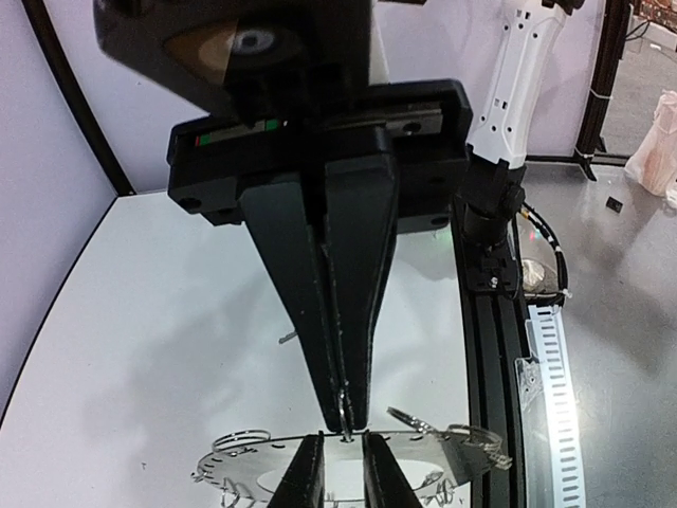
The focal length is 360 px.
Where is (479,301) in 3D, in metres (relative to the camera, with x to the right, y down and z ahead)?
(0.185, 0.057, 0.433)

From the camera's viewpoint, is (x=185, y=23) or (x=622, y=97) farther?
(x=622, y=97)

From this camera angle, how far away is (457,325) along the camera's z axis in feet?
1.37

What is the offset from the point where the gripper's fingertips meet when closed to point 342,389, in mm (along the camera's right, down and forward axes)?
(0, -17, 4)

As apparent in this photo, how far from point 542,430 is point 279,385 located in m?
0.30

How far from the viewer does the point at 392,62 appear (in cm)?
51.8

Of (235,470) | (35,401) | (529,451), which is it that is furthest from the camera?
(35,401)

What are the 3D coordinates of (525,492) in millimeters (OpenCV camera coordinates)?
(193, 237, 275)

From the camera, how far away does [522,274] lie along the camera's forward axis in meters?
0.44

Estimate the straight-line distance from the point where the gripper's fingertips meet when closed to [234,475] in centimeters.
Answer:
5.5

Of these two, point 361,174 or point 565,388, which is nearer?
point 361,174

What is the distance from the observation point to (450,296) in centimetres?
44.7

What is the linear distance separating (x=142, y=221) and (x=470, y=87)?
2.156ft

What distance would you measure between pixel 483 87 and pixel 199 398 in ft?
2.06

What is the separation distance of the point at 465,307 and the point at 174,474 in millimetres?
407

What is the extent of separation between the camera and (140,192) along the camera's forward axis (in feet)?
2.59

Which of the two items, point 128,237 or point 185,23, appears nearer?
point 185,23

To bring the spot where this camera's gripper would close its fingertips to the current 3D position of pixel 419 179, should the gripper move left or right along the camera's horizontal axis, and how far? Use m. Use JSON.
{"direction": "right", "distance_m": 0.027}

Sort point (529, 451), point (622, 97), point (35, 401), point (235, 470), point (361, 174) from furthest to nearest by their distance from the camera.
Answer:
point (622, 97) > point (35, 401) > point (529, 451) > point (235, 470) > point (361, 174)

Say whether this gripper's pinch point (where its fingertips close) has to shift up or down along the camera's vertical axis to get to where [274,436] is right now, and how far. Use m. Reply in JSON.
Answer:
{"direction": "down", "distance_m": 0.144}

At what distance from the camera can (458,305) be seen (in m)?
0.44

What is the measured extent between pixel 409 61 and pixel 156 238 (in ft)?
1.76

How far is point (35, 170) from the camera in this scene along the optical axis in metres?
0.52

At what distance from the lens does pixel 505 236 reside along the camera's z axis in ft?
1.50

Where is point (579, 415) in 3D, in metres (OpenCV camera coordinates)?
(0.273, 0.177, 0.312)

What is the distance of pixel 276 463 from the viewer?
108mm

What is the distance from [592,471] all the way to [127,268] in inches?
28.99
